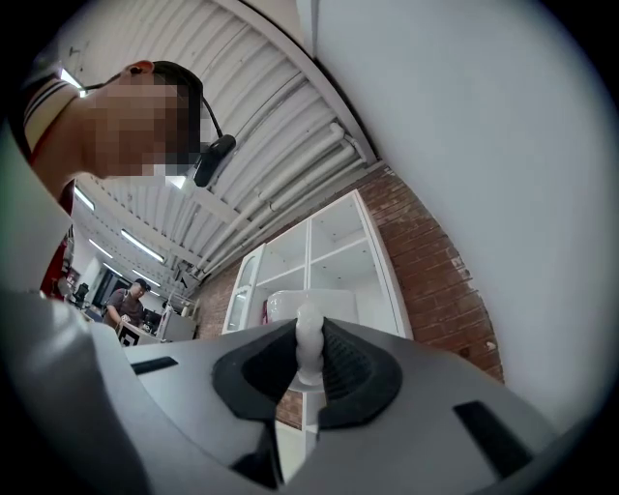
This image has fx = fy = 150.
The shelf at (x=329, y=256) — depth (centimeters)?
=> 57.7 cm
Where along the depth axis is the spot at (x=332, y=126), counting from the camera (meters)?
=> 1.175 m
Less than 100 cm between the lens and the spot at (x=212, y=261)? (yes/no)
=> no
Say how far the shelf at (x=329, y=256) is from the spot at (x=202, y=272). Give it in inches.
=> 131.0 in
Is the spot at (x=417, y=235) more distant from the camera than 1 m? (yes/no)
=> no
